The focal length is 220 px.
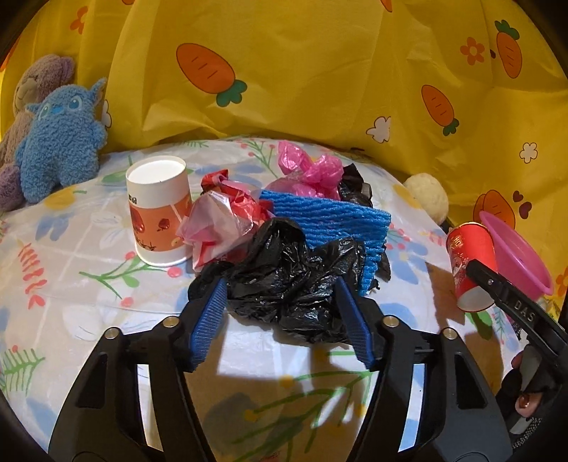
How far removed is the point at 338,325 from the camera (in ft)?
0.391

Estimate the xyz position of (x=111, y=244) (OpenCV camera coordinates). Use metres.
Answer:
(-0.178, 0.019, 0.175)

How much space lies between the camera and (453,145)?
453 millimetres

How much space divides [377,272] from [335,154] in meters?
0.277

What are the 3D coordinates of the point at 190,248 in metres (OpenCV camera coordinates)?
(-0.082, 0.020, 0.183)

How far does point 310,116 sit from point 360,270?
333 millimetres

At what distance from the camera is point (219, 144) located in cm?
35.8

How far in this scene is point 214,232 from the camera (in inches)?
5.69

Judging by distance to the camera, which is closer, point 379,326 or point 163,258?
point 379,326

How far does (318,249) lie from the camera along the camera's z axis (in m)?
0.130

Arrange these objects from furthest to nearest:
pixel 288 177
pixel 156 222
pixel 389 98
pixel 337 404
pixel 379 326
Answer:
pixel 389 98 → pixel 288 177 → pixel 156 222 → pixel 337 404 → pixel 379 326

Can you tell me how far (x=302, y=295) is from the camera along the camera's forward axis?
0.397 ft

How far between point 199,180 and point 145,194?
0.160m

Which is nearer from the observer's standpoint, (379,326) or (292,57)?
(379,326)

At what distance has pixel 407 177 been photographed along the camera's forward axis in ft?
1.610

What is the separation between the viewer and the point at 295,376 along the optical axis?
0.403 feet

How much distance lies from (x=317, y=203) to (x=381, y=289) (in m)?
0.117
